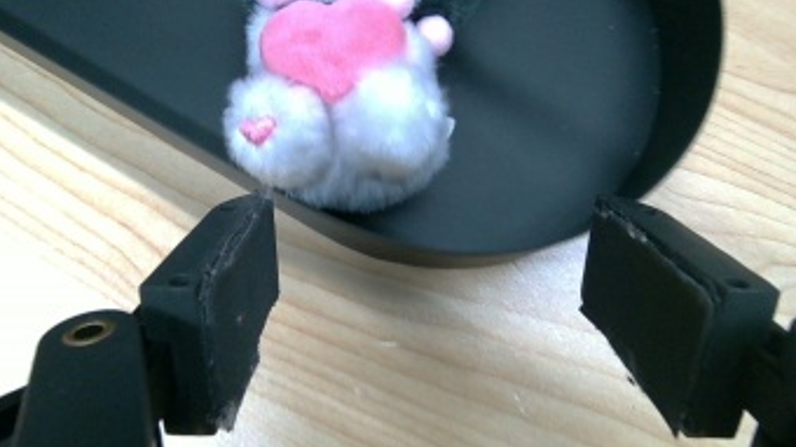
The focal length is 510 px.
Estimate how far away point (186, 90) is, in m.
0.16
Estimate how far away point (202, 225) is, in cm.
8.6
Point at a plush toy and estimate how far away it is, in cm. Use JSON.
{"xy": [338, 122], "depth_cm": 10.7}
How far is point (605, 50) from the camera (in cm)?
17.1
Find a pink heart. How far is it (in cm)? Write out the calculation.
Location: (326, 40)
Edges: (281, 76), (381, 2)
Size in the image = sqrt((381 - 281)^2 + (76 - 2)^2) = 124 px
Actual size ≈ 2.8 cm
Distance = focal length * actual size / size in the image = 510 * 2.8 / 124 = 11.5 cm
